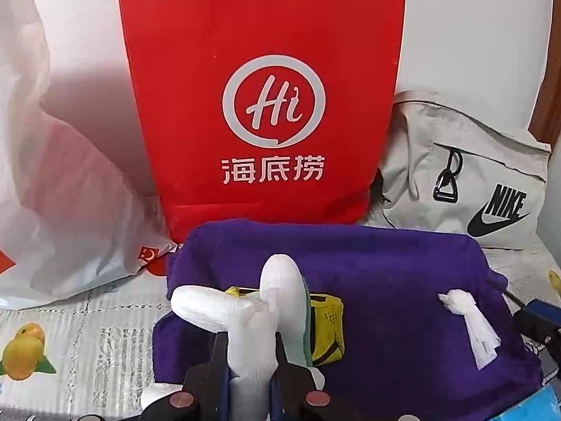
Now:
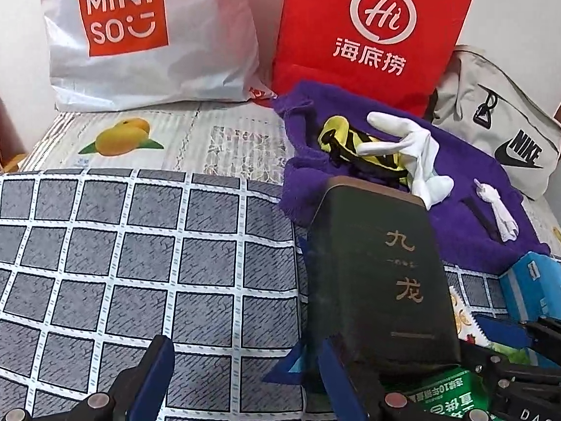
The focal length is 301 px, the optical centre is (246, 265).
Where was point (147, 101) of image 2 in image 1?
[36, 303]
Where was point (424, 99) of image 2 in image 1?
[363, 193]
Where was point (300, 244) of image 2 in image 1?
out of view
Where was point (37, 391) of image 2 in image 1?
out of view
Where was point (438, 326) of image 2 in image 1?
out of view
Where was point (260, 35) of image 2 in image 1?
[137, 176]
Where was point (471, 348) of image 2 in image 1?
out of view
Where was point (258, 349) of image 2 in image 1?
out of view
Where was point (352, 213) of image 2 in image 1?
out of view
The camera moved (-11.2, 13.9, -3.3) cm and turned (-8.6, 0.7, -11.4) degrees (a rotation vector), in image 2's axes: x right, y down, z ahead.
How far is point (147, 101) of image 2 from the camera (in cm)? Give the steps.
Match in image 1: (36, 303)
Lens distortion: too large to triangulate
Depth ≈ 28.6 cm
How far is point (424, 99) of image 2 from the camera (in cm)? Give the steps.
Match in image 1: (363, 193)
Lens distortion: too large to triangulate
Depth ≈ 32.2 cm
